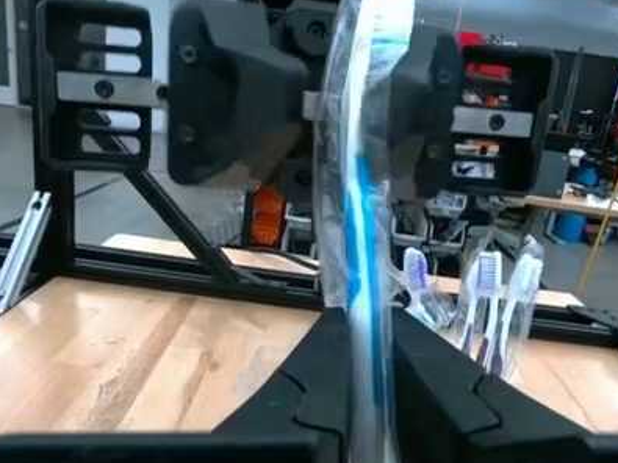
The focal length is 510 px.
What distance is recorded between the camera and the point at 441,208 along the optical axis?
2.20 metres

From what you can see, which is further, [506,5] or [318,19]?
[506,5]

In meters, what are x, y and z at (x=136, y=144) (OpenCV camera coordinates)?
(-0.068, -0.034, 0.198)

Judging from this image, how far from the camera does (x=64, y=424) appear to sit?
0.38m

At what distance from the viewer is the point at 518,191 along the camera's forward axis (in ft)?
0.67

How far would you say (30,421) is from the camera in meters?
0.38

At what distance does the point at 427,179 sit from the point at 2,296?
524 mm

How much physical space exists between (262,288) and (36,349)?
0.839 feet

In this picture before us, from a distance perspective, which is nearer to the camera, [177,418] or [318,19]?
[318,19]

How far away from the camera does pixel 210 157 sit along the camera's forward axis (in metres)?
0.17

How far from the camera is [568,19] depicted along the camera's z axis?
14.346 feet

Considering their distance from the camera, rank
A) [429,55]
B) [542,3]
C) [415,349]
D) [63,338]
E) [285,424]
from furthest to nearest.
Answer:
[542,3], [63,338], [429,55], [415,349], [285,424]

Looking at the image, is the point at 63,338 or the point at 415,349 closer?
the point at 415,349

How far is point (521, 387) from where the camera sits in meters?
0.52

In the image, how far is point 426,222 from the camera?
2257 millimetres

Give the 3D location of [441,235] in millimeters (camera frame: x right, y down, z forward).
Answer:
(600, 18, 2251)

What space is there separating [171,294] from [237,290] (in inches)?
3.19

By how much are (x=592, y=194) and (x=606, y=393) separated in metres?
2.05

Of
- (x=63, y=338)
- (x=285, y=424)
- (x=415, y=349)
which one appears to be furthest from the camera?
(x=63, y=338)

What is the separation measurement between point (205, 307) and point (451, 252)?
1.73m

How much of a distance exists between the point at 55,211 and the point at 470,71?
0.56 meters

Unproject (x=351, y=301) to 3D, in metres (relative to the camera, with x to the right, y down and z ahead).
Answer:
(0.009, 0.015, 0.105)

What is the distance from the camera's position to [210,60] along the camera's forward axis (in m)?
0.16
